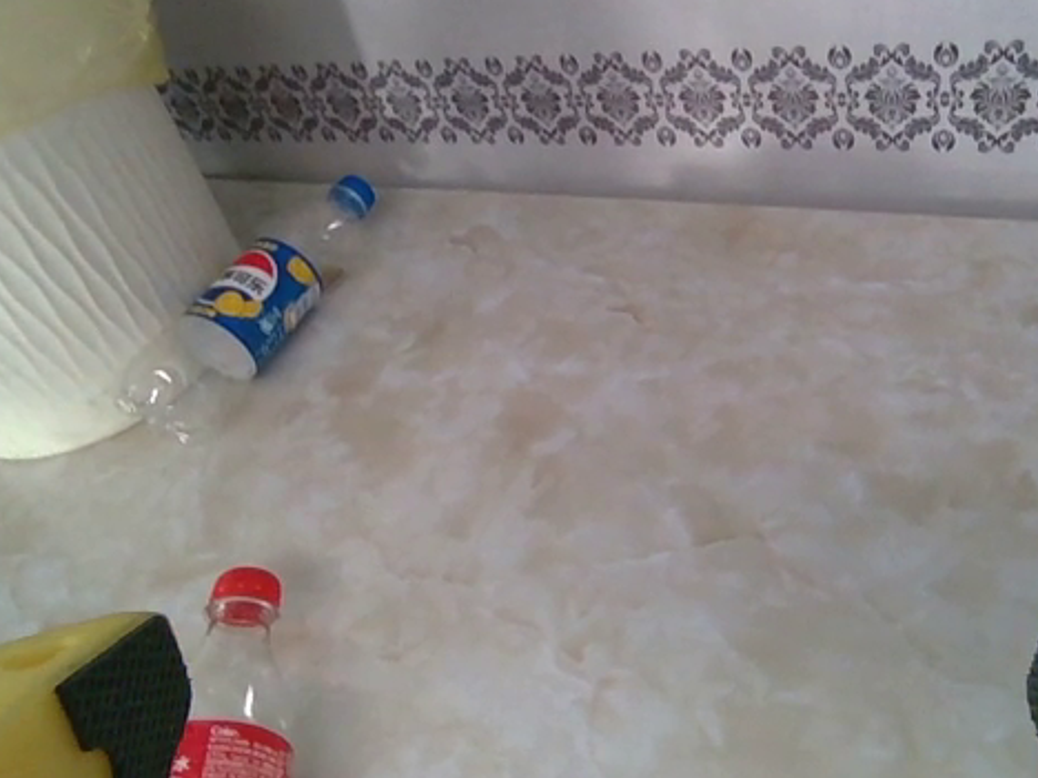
Question: Tell me whether the red-labelled bottle at (222, 739) has to head closer to the camera or farther from the camera to reach the Pepsi bottle at (253, 306).
Answer: farther

Question: Does the Pepsi bottle at (253, 306) stay within the width that fits between gripper fingers opened to 0.024 metres?
Answer: no

Question: For moving the red-labelled bottle at (222, 739) to the Pepsi bottle at (253, 306), state the direction in the image: up or down.
Answer: up

Question: Horizontal centring check: should the Pepsi bottle at (253, 306) move left or right, with the camera held still?
Answer: right

